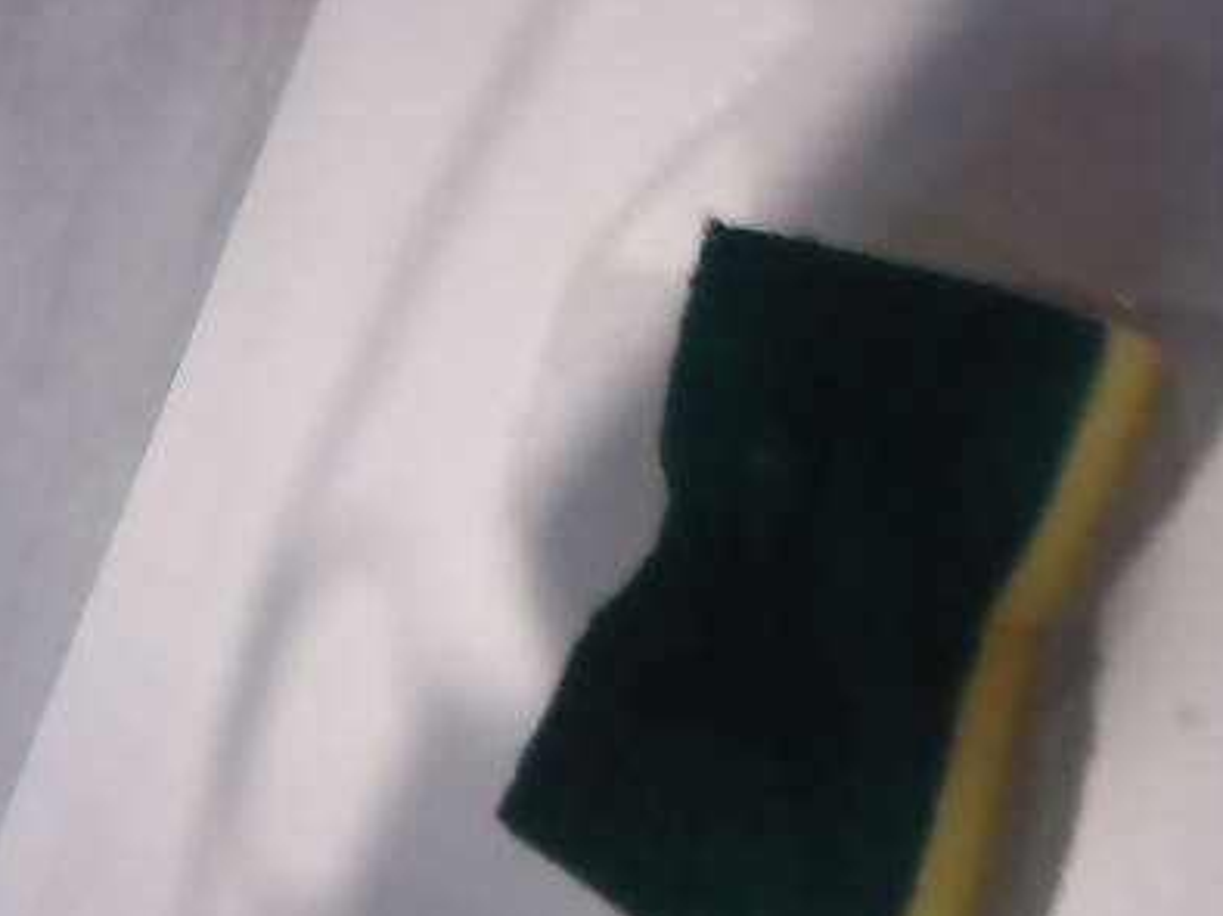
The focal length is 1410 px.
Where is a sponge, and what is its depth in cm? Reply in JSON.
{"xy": [827, 619], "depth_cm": 20.1}
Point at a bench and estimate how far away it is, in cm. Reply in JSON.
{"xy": [277, 725], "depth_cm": 31.6}
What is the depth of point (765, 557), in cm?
21.0
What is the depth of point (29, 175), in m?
2.002
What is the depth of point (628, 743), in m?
0.212
